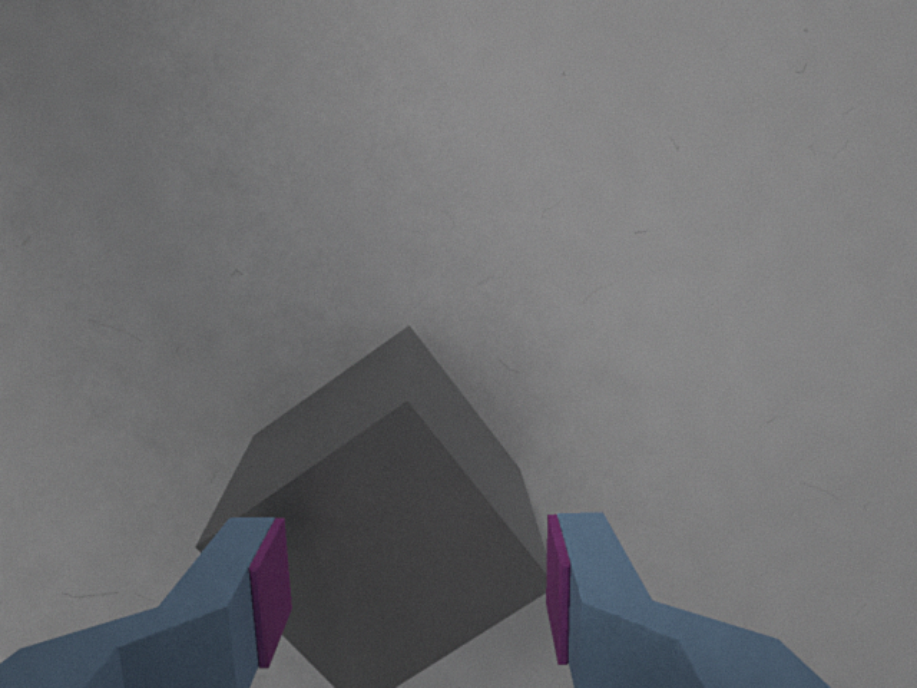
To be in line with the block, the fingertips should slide 7 millimetres left.
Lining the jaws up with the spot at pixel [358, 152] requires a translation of 18 millimetres left and 81 millimetres up.
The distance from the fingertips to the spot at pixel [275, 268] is 93 millimetres.
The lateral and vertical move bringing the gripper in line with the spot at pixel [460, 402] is 9 millimetres right and 13 millimetres up.
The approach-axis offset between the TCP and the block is 13 millimetres.
